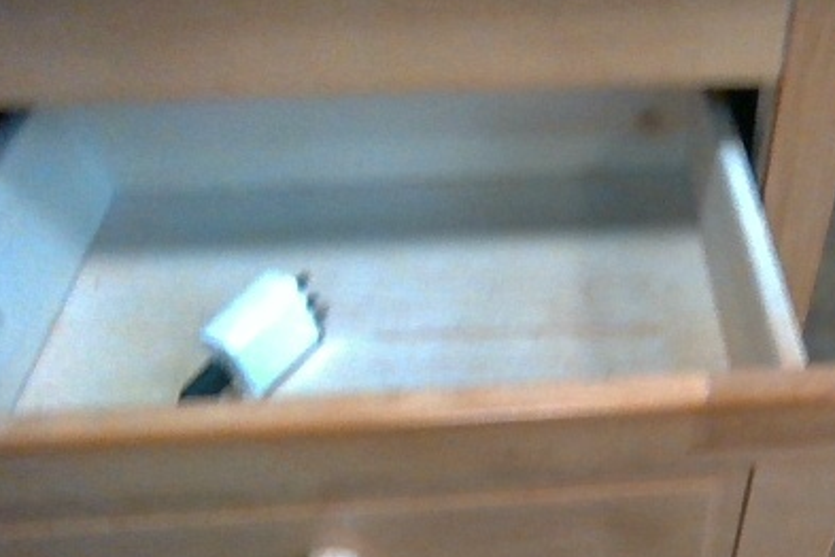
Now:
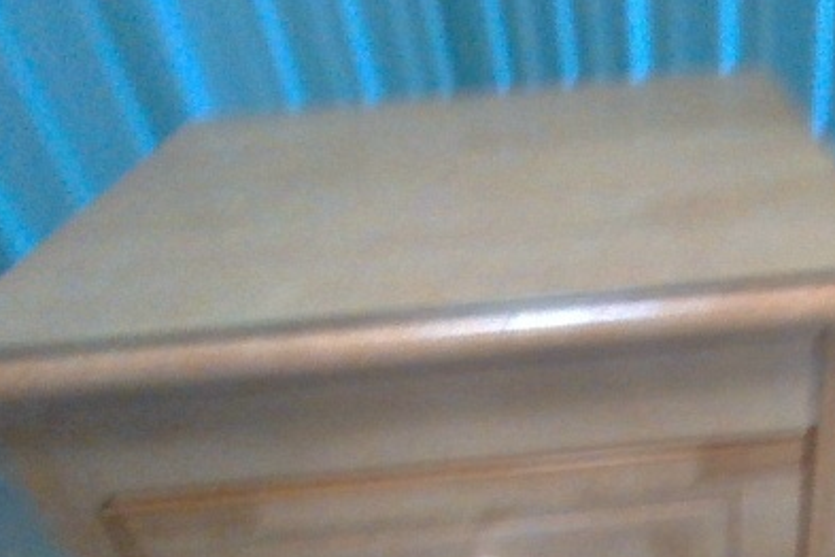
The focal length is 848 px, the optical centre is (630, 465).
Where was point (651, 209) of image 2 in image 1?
out of view
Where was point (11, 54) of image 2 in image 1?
out of view
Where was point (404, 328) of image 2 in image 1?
out of view
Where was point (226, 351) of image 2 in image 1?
out of view
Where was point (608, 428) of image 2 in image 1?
[530, 58]
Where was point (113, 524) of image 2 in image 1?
out of view
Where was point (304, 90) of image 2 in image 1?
out of view
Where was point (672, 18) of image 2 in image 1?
out of view
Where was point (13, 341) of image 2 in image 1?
out of view
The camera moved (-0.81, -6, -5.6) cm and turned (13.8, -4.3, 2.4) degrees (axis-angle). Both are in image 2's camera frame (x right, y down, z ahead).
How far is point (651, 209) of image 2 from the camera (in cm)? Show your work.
In image 1: out of view, so can't triangulate
Depth by eye ≈ 47.0 cm
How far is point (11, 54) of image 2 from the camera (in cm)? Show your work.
In image 1: out of view, so can't triangulate
Depth by eye ≈ 126.5 cm
